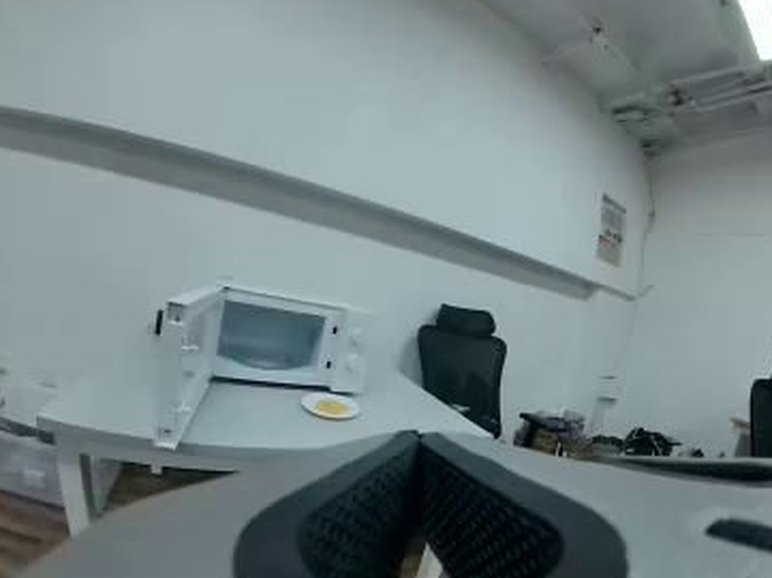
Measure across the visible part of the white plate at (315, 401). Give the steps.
Real size: about 14.3 cm
Edge pixels: (302, 403), (357, 410)
Size in pixels = sqrt((357 - 302)^2 + (410 - 403)^2) = 55 px
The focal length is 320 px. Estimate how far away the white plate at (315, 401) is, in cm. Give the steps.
Depth = focal length * real size / size in pixels = 320 * 14.3 / 55 = 83.2 cm
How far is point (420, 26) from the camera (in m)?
1.55
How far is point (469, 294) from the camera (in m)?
1.98
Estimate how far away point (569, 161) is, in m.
2.22
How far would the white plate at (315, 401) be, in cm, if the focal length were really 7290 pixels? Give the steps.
Depth = focal length * real size / size in pixels = 7290 * 14.3 / 55 = 1895.4 cm
